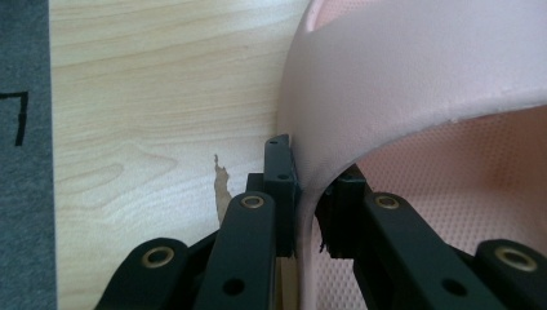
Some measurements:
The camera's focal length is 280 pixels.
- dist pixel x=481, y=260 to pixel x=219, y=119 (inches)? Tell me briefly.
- Somewhere around 4.8 in.
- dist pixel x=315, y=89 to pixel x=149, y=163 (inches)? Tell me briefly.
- Somewhere around 3.6 in.
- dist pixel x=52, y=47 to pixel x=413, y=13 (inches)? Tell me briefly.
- Somewhere around 6.8 in.
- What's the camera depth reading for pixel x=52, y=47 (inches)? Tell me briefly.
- Roughly 5.8 in from the viewpoint.
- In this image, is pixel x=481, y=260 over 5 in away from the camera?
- No.
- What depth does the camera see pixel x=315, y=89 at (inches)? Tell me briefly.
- Depth: 3.5 in.
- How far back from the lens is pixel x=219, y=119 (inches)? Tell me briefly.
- Roughly 5.9 in.
